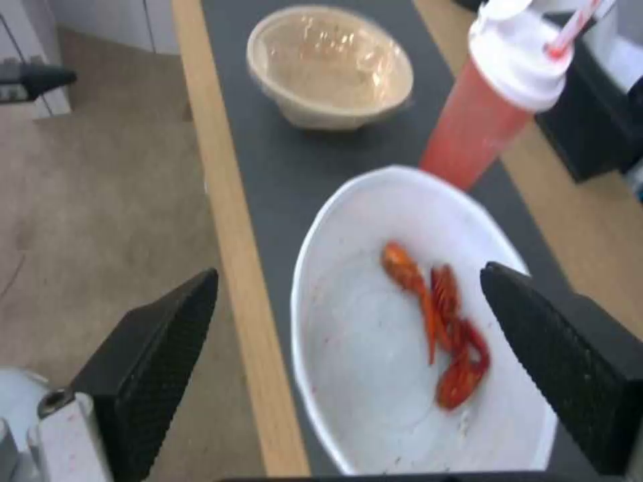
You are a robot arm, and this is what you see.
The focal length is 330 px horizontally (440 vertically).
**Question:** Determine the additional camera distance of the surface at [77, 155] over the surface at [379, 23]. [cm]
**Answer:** 61.6 cm.

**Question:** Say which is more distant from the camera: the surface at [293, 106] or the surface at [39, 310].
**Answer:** The surface at [39, 310].

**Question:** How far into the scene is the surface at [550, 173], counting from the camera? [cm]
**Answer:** 53.7 cm.

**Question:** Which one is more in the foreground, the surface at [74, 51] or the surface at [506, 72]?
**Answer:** The surface at [506, 72].

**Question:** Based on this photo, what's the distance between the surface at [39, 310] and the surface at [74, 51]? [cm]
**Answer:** 86.3 cm.

